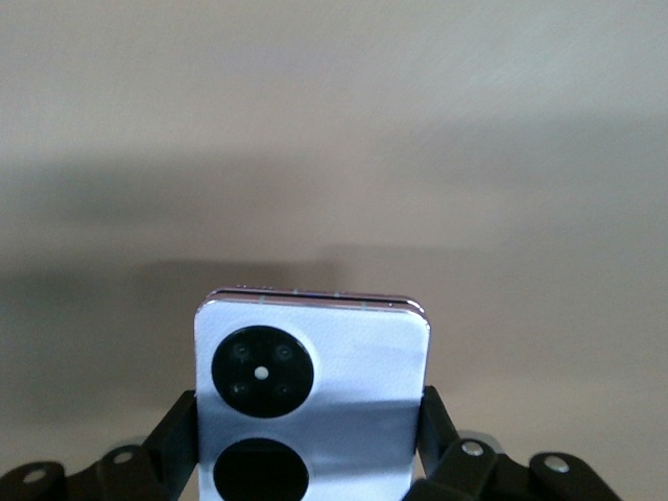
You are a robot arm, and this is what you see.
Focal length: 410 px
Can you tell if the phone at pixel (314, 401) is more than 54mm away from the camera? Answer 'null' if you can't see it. Yes
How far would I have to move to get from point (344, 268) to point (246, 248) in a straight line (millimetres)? About 52mm
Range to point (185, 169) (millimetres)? About 197mm
